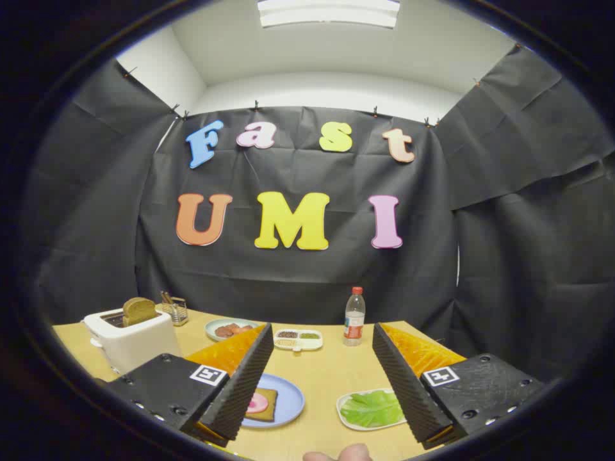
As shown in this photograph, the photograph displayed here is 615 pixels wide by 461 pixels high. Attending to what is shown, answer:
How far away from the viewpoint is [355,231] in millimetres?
1007

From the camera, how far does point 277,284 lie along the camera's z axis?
3.143 ft

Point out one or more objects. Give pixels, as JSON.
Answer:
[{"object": "small wire holder", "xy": [173, 310]}, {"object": "clear bottle", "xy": [355, 318]}, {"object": "blue plate", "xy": [286, 402]}, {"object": "white tray", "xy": [346, 402]}, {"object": "pink round slice", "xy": [258, 403]}, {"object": "leafy greens", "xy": [372, 408]}]

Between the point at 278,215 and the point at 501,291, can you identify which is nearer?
the point at 501,291

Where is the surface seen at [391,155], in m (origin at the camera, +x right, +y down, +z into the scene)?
(0.469, -0.500, 1.049)

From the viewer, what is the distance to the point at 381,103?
110.6 centimetres

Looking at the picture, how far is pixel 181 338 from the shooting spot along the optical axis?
0.503 meters

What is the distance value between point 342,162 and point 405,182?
1.225ft

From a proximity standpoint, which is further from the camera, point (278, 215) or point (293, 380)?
point (278, 215)

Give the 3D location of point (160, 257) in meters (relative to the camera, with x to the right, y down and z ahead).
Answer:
(-0.818, 0.158, 0.907)

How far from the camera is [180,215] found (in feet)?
3.232

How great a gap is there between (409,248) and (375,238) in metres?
0.199

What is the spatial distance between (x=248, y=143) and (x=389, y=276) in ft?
3.755

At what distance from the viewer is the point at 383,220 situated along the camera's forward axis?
1.002 metres

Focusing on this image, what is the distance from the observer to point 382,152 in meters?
1.058

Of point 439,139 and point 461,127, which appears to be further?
point 439,139

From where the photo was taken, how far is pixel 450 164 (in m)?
0.945

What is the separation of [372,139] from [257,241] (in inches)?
36.40
